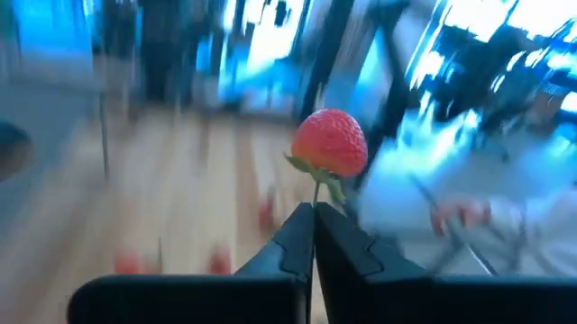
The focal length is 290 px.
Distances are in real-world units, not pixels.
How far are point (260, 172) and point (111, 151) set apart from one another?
0.267 metres

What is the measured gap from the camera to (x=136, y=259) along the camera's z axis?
0.346m

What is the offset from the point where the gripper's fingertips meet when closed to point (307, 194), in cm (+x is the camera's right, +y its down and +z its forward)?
(2.3, 3.8, 44.0)

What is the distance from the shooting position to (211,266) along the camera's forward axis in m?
0.364

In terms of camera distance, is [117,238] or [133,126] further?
[133,126]

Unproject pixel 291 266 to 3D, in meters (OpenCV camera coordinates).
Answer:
(0.000, 0.021, 0.061)

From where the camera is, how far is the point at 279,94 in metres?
0.785

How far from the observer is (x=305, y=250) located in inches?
2.68

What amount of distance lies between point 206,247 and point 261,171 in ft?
0.725

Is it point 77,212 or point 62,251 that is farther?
point 77,212

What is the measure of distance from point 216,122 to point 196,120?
0.047m

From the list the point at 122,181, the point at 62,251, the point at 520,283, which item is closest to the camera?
the point at 520,283

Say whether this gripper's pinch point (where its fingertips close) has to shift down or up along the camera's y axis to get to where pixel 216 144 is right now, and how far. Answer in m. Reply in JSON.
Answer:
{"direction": "up", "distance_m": 0.062}

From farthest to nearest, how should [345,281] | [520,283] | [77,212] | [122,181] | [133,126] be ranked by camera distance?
[133,126] > [122,181] > [77,212] > [345,281] > [520,283]

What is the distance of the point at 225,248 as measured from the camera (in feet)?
1.292

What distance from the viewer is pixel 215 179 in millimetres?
518

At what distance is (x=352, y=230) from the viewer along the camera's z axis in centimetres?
8.0

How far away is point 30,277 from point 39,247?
42 millimetres

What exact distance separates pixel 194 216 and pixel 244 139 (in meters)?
0.279

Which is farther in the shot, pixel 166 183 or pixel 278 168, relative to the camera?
pixel 278 168

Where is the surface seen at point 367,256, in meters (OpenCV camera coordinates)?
(0.017, 0.021, 0.065)

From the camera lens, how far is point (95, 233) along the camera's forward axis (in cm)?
36.2

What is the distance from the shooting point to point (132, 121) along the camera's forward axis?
24.33 inches

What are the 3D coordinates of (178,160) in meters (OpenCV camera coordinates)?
(-0.207, -0.007, 0.538)

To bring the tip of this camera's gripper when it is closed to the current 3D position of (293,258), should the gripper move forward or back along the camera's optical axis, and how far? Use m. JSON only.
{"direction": "back", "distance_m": 0.045}

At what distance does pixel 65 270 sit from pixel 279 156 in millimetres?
424

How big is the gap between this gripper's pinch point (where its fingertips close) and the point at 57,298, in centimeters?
32.2
